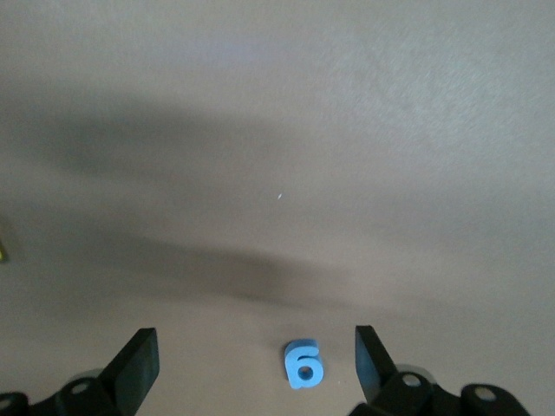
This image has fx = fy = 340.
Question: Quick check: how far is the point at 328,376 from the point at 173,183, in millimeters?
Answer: The distance is about 162 millimeters.

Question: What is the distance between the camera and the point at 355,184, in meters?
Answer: 0.188 meters, roughly.

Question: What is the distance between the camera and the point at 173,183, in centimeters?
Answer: Somewhere near 18.9 centimeters.

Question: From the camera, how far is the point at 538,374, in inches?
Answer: I'd estimate 8.8 inches.

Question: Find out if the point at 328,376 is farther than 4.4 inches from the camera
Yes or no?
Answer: Yes.

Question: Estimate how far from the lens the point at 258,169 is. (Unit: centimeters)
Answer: It's 18.7 centimeters away.

